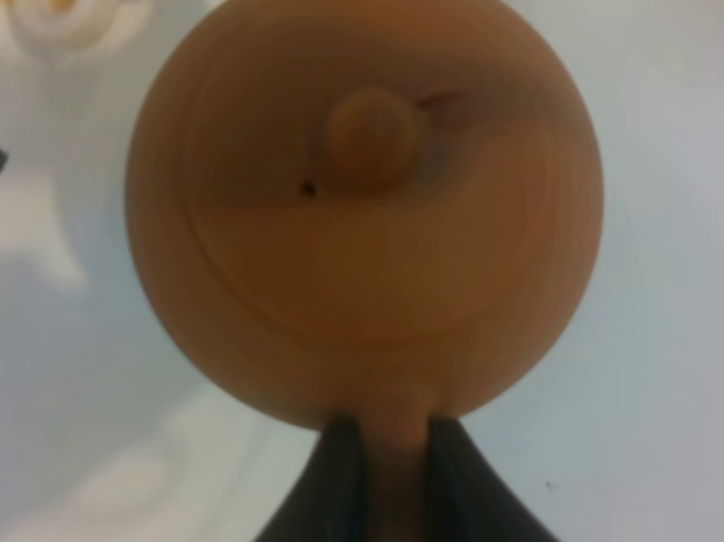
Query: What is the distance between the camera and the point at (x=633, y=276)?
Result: Depth: 32.7 centimeters.
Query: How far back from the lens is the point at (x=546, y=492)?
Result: That's 34.4 centimeters.
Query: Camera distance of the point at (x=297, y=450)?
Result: Roughly 34.7 centimeters.
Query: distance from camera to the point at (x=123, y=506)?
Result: It's roughly 25.3 centimeters from the lens.
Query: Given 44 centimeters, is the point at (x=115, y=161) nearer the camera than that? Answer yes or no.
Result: Yes.
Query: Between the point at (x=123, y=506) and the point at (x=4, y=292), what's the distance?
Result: Best guess: 10.0 centimeters.
